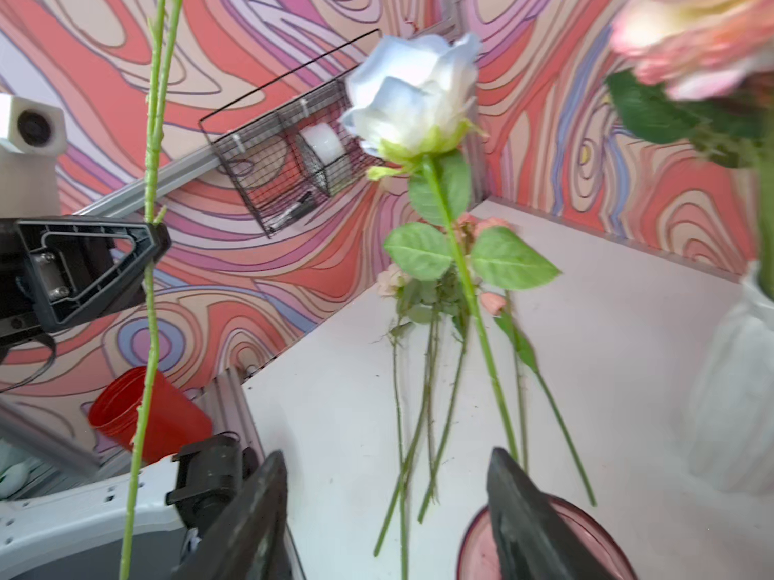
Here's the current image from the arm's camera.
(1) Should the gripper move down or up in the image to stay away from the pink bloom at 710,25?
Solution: down
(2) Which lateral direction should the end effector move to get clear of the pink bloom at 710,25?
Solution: left
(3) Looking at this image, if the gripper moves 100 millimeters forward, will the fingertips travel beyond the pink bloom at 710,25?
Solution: yes
